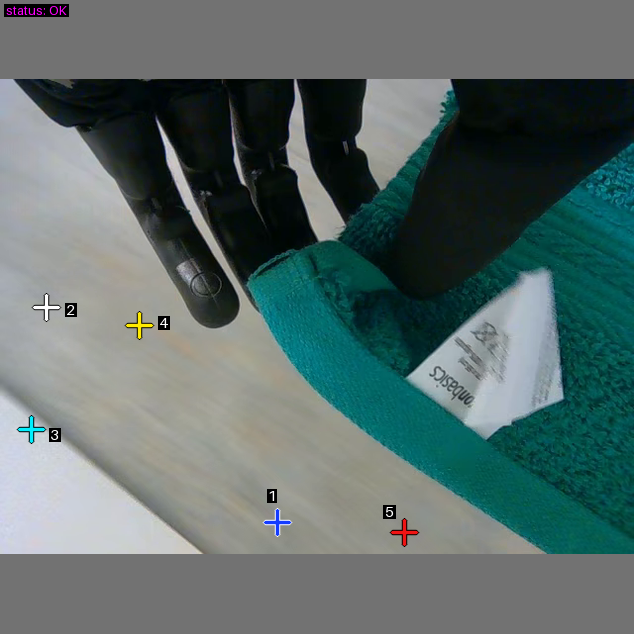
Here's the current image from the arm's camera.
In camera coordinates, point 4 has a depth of 59.5 cm.
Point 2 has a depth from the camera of 61.6 cm.
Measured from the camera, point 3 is 58.4 cm away.
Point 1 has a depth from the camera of 54.4 cm.
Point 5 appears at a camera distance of 52.2 cm.
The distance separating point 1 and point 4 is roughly 35.6 cm.
